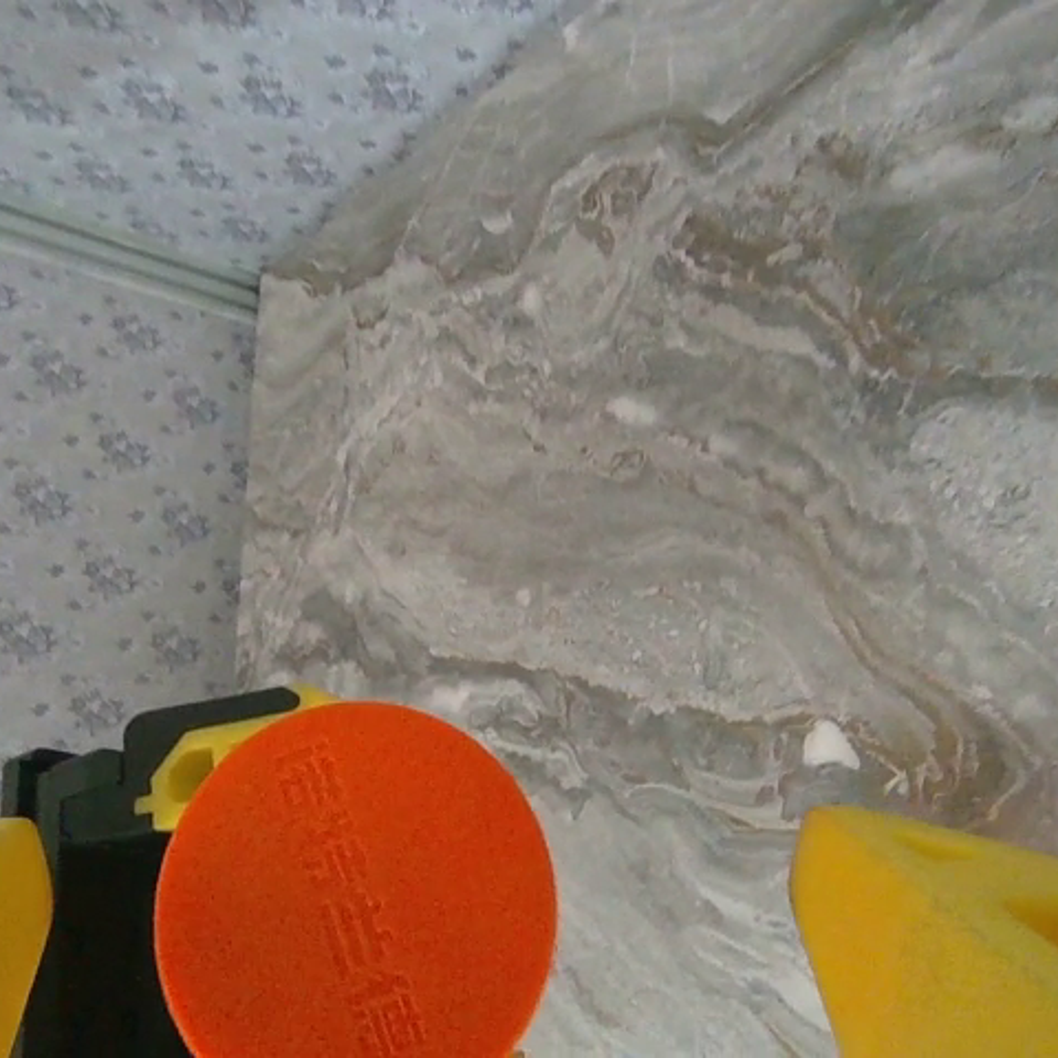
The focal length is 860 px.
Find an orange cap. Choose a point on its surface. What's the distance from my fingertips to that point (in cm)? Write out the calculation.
Where the fingertips would meet: at (420, 855), depth ≈ 9.3 cm
Orange cap: at (355, 909), depth ≈ 10.5 cm
Ahead = object depth − fingertip depth = 10.5 − 9.3 = 1.2 cm
Right of the fingertips ≈ -0.8 cm
Down from the fingertips ≈ 1.1 cm
Total distance = √(ahead² + right² + down²) = √(1.2² + (-0.8)² + 1.1²) = 1.8 cm
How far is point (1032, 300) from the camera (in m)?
0.287
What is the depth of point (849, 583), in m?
0.325
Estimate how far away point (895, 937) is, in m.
0.076
